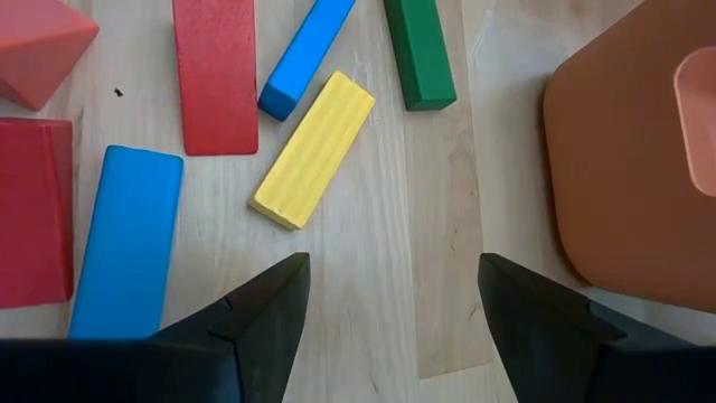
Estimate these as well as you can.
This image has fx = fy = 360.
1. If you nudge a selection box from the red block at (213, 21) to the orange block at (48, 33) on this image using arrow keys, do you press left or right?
Left.
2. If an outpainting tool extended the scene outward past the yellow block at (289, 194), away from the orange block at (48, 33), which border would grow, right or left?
Right.
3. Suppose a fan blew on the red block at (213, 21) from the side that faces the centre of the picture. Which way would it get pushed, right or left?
Left.
